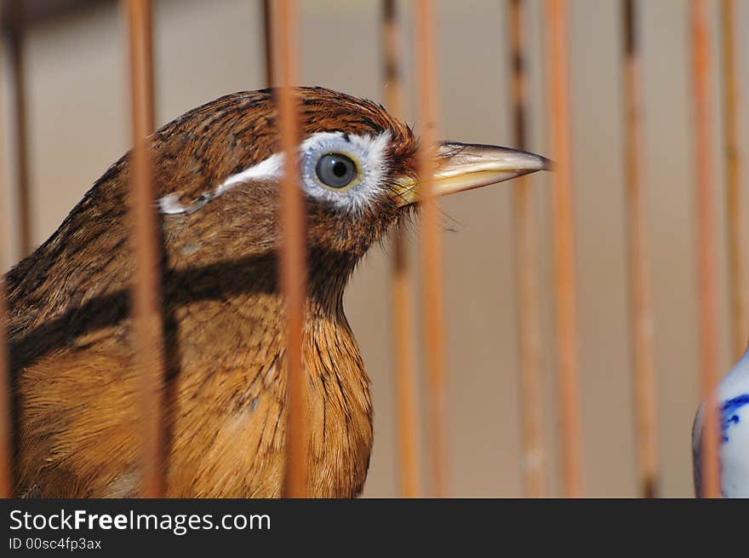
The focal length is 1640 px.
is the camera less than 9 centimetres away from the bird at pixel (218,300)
no
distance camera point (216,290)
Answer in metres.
0.221
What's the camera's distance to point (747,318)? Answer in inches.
9.7
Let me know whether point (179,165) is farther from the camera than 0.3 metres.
no
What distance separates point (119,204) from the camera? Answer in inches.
9.0
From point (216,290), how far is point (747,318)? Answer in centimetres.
8.1
